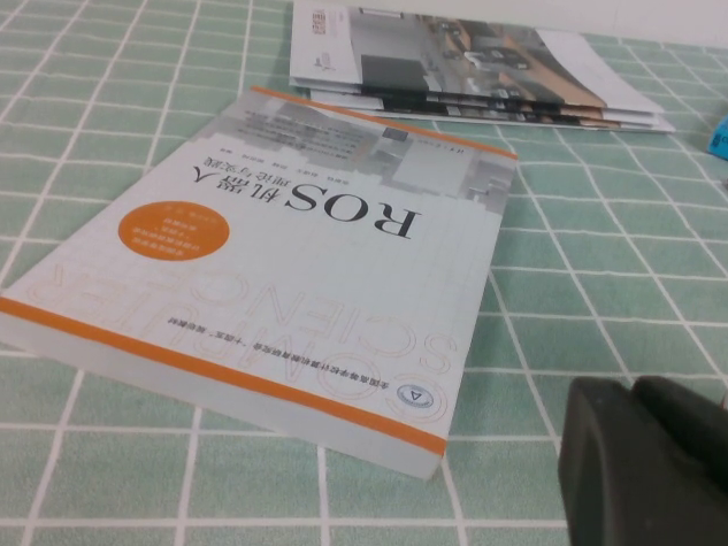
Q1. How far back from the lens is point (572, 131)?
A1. 0.526 m

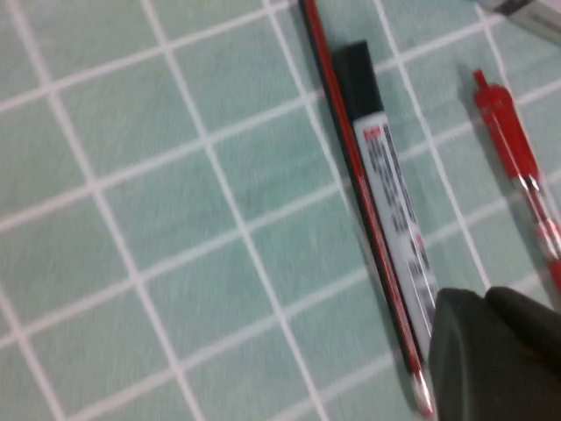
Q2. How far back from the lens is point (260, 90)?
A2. 0.209 m

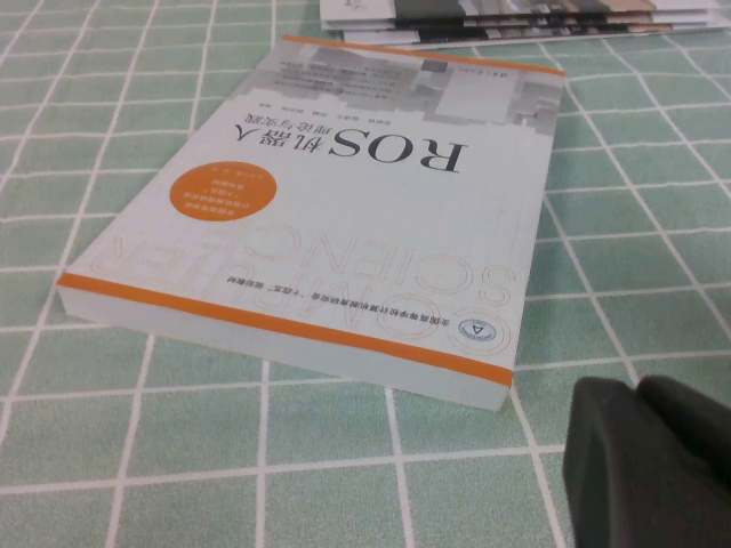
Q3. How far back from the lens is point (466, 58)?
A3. 0.436 m

